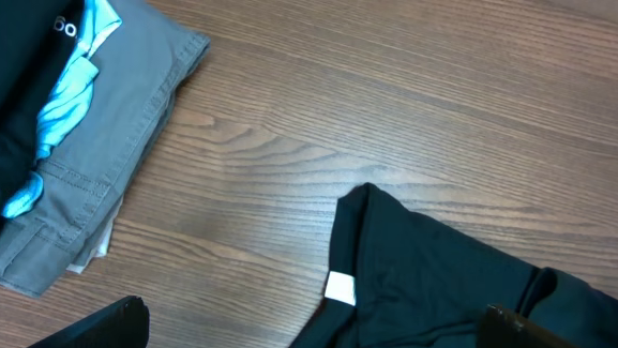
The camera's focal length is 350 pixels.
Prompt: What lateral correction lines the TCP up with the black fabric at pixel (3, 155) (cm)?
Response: 21.7 cm left

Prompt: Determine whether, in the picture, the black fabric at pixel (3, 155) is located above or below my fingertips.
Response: above

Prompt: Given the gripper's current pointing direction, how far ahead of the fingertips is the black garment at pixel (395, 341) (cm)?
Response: roughly 18.1 cm

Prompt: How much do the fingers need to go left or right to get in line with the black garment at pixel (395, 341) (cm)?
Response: 8.3 cm right

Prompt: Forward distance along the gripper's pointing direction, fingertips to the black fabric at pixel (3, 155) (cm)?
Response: roughly 15.6 cm

